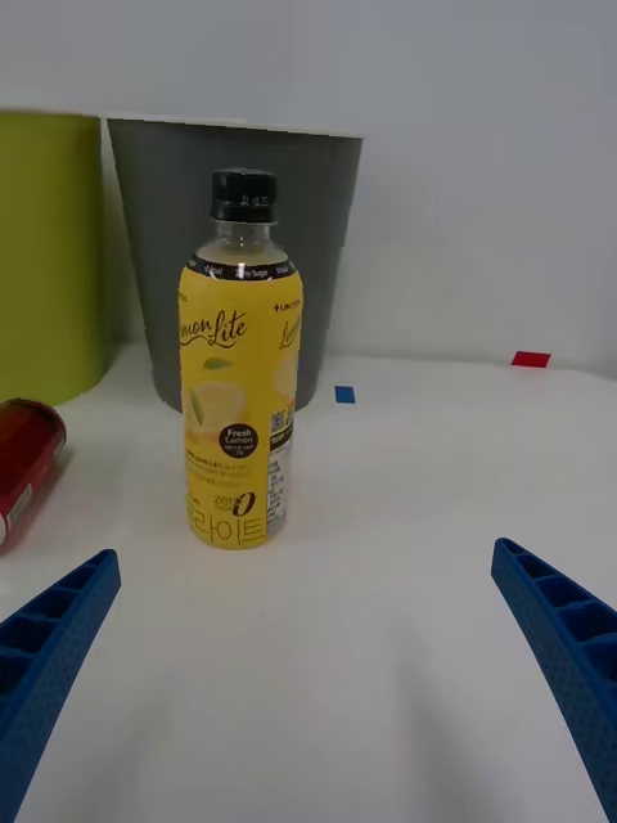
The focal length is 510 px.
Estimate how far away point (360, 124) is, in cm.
47.5
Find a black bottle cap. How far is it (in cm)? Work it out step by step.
Position in the image: (234, 196)
Endpoints: (213, 194), (276, 197)
Apparent size = sqrt((276 - 213)**2 + (197 - 194)**2) = 63 px
Physical size ~ 2.9 cm
Depth = focal length * physical size / apparent size = 510 * 2.9 / 63 = 23.5 cm
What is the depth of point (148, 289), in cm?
40.2
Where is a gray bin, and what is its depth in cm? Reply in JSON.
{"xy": [163, 181], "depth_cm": 33.6}
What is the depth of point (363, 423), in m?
0.460
